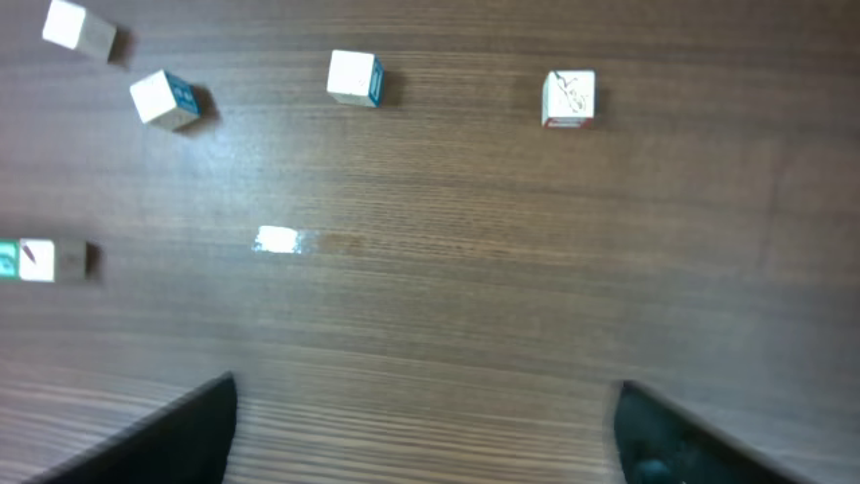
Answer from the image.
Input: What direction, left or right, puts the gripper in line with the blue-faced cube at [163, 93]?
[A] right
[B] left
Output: [B] left
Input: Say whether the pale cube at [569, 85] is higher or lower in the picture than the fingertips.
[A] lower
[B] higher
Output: [B] higher
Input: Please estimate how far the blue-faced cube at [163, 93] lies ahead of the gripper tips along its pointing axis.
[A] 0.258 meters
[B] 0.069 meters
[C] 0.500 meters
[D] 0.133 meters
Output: [A] 0.258 meters
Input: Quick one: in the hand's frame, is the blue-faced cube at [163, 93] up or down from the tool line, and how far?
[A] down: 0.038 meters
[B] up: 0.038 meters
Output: [B] up: 0.038 meters
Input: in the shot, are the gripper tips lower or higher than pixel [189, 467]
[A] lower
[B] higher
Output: [B] higher
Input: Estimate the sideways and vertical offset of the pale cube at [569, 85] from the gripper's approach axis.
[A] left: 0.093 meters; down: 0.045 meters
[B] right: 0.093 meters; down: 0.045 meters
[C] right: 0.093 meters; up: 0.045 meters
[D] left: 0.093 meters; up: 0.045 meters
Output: [C] right: 0.093 meters; up: 0.045 meters
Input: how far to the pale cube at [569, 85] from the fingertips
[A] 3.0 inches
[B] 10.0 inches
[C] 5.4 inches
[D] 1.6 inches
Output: [B] 10.0 inches
